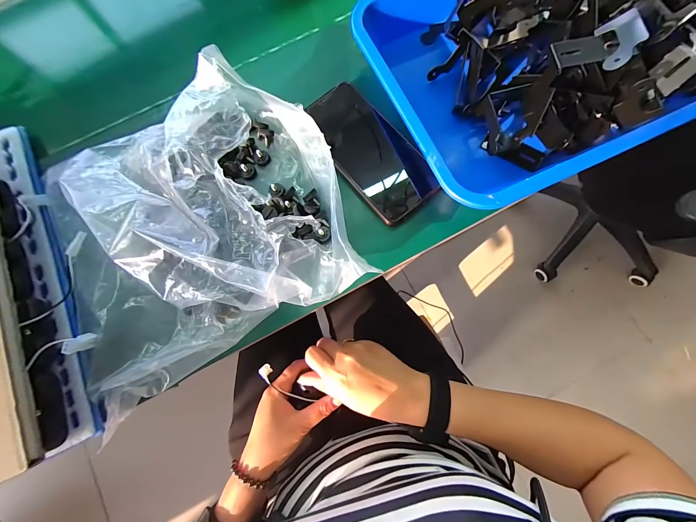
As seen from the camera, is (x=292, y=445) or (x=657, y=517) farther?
(x=292, y=445)

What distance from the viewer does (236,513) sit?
31.2cm

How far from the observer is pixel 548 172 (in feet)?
0.855

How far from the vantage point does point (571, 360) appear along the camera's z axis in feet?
3.222

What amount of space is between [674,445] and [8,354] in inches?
58.63

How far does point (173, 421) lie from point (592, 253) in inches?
70.21

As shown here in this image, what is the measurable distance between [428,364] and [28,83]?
69.2cm

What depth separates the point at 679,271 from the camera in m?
0.991

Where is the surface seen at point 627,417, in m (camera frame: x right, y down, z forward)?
(0.867, 0.484, 0.928)

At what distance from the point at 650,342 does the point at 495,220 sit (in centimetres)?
61.5

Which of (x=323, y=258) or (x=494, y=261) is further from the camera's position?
(x=494, y=261)

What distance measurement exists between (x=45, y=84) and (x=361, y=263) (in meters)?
0.469

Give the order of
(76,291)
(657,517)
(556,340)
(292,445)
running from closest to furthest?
(657,517), (76,291), (292,445), (556,340)

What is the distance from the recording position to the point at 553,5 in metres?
0.309

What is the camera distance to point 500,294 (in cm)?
103.7

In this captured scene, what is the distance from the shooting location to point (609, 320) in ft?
3.257

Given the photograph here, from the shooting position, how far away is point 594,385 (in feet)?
3.147

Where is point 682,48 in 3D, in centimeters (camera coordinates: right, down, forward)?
(27.3, -17.4, 24.5)

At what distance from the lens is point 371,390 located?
31.5 centimetres

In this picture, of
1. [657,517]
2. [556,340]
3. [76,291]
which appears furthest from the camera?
[556,340]

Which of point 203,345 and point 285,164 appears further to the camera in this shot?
point 285,164

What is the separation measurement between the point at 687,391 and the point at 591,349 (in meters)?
0.295

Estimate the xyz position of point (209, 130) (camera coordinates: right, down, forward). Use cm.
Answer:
(-11.3, -10.7, 24.4)
